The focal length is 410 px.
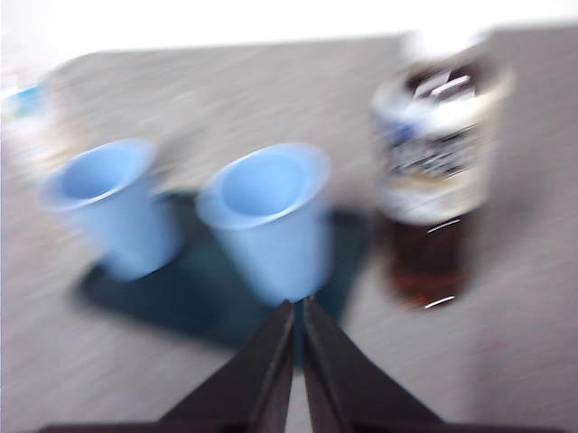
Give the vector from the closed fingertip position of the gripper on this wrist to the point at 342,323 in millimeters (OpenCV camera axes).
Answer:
(35, 55, 194)

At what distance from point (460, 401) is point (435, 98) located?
192 millimetres

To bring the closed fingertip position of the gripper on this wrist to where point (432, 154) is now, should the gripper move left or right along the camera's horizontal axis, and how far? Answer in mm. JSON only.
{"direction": "right", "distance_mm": 69}

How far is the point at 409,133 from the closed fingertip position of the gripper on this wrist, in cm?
12.3

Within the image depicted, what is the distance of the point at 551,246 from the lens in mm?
329

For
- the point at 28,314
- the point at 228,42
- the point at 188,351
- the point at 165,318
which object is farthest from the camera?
the point at 228,42

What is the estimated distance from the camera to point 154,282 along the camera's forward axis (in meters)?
0.379

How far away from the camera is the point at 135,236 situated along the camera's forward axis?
0.354m

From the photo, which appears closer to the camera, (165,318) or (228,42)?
(165,318)

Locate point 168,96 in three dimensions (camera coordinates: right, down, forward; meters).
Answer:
(-0.207, -0.192, 0.662)

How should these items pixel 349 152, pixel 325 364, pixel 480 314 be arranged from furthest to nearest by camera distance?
pixel 349 152 > pixel 480 314 > pixel 325 364

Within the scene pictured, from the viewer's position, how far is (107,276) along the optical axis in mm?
396

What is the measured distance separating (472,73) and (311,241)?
0.492 ft

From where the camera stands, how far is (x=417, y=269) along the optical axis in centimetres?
28.2

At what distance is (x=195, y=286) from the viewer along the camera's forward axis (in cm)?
36.8

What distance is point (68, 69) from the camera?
845 millimetres

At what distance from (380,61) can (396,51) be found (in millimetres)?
34

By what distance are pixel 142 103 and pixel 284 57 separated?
24.4cm

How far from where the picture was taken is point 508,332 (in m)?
0.288

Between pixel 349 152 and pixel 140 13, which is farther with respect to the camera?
pixel 140 13

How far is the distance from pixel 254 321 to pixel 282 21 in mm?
561

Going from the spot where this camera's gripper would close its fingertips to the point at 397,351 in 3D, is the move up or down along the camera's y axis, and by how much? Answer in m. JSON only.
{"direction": "down", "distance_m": 0.068}

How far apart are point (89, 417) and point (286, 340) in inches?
11.00

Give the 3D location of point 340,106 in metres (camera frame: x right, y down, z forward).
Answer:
(0.059, -0.143, 0.537)

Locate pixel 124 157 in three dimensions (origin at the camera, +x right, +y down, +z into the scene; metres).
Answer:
(-0.155, -0.052, 0.368)

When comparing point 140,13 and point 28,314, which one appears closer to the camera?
point 28,314

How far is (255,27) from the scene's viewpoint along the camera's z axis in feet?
2.377
